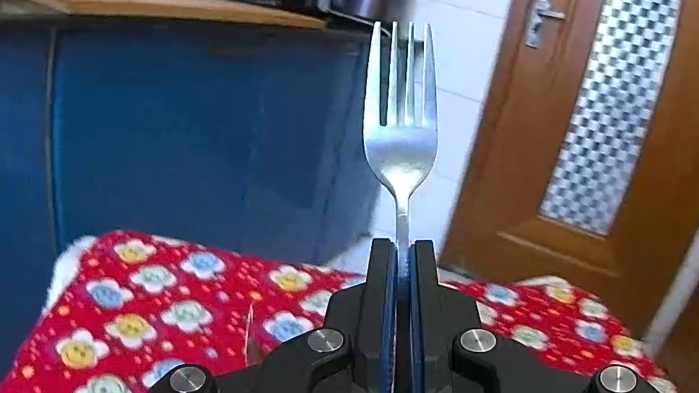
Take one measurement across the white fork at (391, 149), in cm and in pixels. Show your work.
True span ≈ 2.3 cm
Edge pixels: (365, 149), (436, 149)
Span in the image = 436 - 365 = 71 px
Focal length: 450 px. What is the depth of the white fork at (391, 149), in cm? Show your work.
Depth = focal length × true span / span in the image = 450 × 2.3 / 71 = 14.6 cm
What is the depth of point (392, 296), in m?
0.099
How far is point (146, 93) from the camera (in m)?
0.610
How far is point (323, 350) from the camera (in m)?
0.077
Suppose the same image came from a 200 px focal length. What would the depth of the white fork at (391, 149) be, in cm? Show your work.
Depth = focal length × true span / span in the image = 200 × 2.3 / 71 = 6.5 cm
